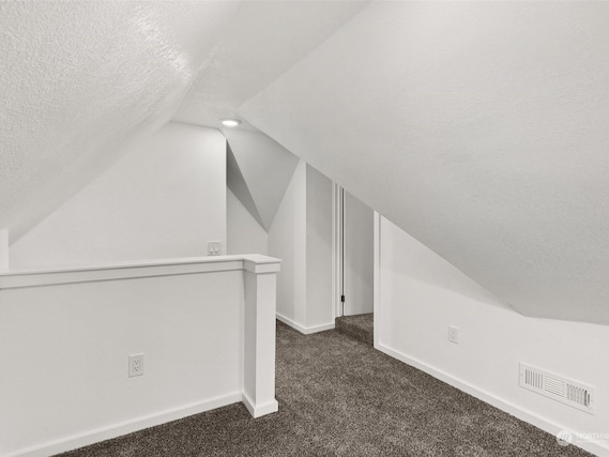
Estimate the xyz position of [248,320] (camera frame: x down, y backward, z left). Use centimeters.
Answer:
(58, -212, 35)

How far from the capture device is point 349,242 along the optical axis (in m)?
4.13

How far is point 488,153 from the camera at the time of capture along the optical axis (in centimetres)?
130

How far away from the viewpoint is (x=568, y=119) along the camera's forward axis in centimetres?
104

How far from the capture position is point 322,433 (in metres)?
1.87

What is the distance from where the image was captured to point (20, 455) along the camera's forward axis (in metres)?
1.58

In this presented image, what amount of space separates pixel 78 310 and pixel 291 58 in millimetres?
1633

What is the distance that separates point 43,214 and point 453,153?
2334 millimetres

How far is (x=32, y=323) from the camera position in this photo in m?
1.59

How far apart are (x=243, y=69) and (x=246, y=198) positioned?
2.31 meters

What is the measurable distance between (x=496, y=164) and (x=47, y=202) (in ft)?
6.98

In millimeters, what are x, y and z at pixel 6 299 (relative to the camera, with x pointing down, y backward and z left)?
(329, -1534, 1386)

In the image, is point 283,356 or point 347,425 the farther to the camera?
point 283,356

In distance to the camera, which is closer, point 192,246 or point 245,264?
point 245,264

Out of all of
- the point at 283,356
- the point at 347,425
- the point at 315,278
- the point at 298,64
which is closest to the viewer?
the point at 298,64

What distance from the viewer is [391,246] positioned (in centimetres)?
299

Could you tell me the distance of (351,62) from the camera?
4.61 feet

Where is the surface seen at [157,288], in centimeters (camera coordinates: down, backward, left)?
(34, -188, 83)

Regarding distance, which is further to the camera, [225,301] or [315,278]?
[315,278]

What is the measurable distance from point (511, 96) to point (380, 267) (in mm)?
2160

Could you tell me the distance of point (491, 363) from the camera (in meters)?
2.24

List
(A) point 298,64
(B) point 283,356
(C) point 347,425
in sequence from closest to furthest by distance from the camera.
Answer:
(A) point 298,64
(C) point 347,425
(B) point 283,356

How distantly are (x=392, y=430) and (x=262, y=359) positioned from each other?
32.6 inches
